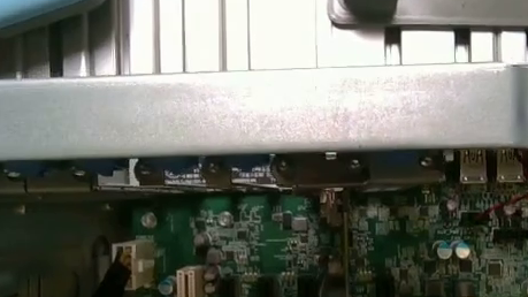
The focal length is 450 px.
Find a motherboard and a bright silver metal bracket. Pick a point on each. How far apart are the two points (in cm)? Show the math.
Motherboard: at (451, 282), depth ≈ 23.7 cm
Bright silver metal bracket: at (436, 105), depth ≈ 8.8 cm
Offset across the image ≈ 7.7 cm
Depth offset = 23.7 - 8.8 = 14.9 cm
Total distance = √(offset across the image² + depth offset²) = √(7.7² + 14.9²) = 16.8 cm
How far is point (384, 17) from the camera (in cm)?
25.4
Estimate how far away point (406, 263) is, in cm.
23.9
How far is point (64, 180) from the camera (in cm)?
13.4
